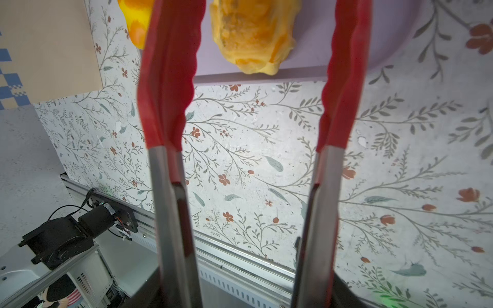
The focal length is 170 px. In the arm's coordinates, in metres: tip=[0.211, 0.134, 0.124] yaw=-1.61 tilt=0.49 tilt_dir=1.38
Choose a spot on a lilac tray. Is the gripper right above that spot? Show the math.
Lilac tray: pixel (396, 14)
Going straight down, the gripper lands at: (292, 160)
Error right in the picture ≈ 0.057 m
Error up in the picture ≈ 0.117 m
Picture right, in the arm's axes = (cos(yaw), sin(yaw)) = (cos(-1.61), sin(-1.61)) = (-0.039, -0.999)
Picture up, in the arm's axes = (-sin(yaw), cos(yaw)) = (0.999, -0.039)
Move = error right × picture right + error up × picture up = 0.057 × (-0.039, -0.999) + 0.117 × (0.999, -0.039) = (0.115, -0.062) m
New position = tip + move = (0.211, 0.134) + (0.115, -0.062) = (0.326, 0.072) m
Distance to move = √(0.115² + (-0.062)²) = 0.131 m
Lined up (within 0.02 m)? 0.131 ≥ 0.02, so no
